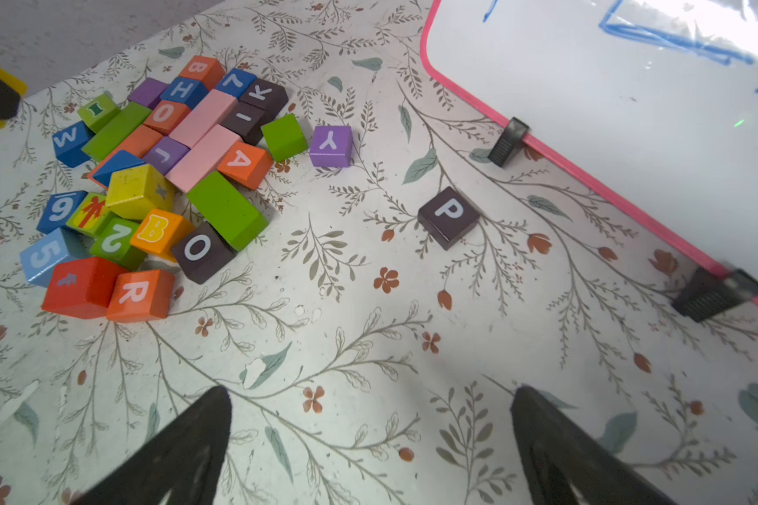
The pink bar near <207, 153> within 11 centimeters of the fingers' ends? (yes/no)

no

How far must the jaws travel forward to reach the level of the green block near <238, 221>? Give it in centimeters.

It's 12.9 centimeters.

Compute the up-down displacement of the green block near <238, 221> from the gripper's pointing axis in the gripper's own frame. Give it in centimeters.

Estimate: 0.6 centimeters up.

